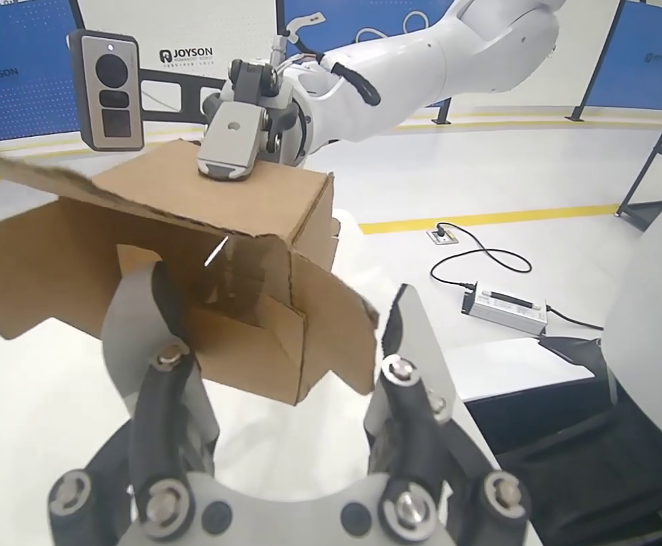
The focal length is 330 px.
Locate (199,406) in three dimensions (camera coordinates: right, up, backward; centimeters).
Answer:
(-3.5, -3.6, -8.2)

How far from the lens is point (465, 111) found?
3.289 metres

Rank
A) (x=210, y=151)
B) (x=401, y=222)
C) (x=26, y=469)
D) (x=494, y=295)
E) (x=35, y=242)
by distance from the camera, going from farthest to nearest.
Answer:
(x=401, y=222) > (x=494, y=295) > (x=26, y=469) > (x=210, y=151) > (x=35, y=242)

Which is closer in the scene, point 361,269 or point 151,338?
point 151,338

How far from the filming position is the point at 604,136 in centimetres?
296.5

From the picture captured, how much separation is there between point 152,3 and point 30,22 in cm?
87.9

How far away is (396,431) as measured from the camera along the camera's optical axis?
75 millimetres

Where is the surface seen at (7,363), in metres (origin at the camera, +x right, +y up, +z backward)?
(-0.372, -0.103, -0.316)

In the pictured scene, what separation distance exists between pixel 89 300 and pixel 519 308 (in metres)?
1.369

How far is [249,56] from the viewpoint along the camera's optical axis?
247.5 cm

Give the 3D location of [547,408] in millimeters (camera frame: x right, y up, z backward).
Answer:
(414, -257, -642)

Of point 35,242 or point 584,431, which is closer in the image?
point 35,242

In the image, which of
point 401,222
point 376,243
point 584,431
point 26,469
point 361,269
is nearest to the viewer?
point 26,469

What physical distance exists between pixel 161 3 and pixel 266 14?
29.06 inches

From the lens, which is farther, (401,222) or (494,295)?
(401,222)

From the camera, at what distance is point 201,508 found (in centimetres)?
5.6

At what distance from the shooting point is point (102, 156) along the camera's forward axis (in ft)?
7.887

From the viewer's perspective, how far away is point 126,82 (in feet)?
0.607

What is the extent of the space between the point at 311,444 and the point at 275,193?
257mm

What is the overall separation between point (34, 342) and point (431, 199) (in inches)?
79.71

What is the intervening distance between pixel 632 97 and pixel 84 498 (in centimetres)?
468.6

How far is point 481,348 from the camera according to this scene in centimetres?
73.6

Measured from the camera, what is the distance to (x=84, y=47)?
16.3 cm
